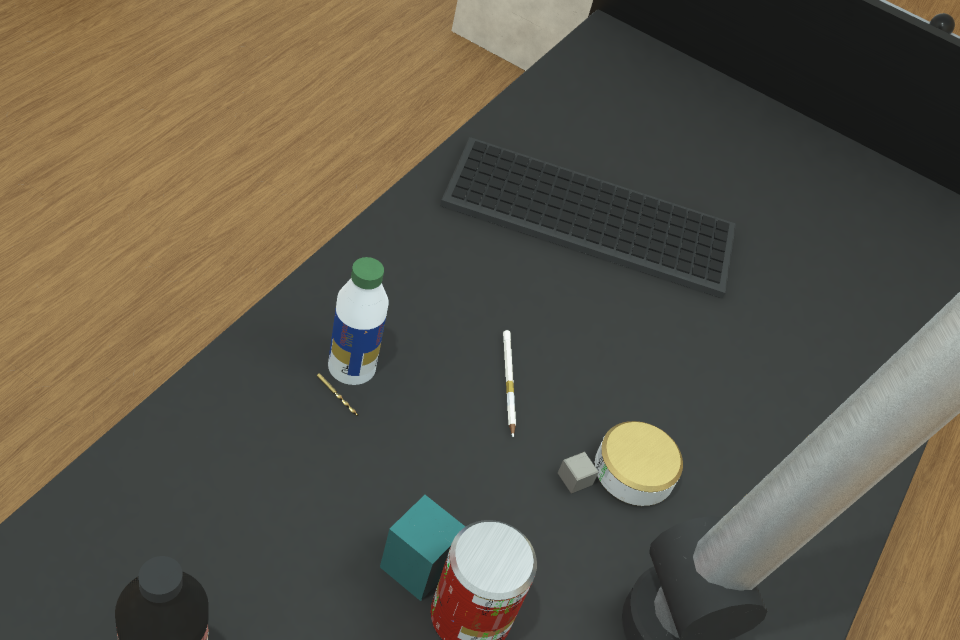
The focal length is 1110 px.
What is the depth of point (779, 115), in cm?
161.1
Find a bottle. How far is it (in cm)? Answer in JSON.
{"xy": [359, 324], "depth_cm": 107.5}
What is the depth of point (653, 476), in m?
1.098
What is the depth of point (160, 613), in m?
0.793
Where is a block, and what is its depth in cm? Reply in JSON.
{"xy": [419, 546], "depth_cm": 95.9}
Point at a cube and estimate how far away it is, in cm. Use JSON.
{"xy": [578, 472], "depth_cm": 109.5}
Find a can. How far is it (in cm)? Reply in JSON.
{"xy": [483, 582], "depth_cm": 90.2}
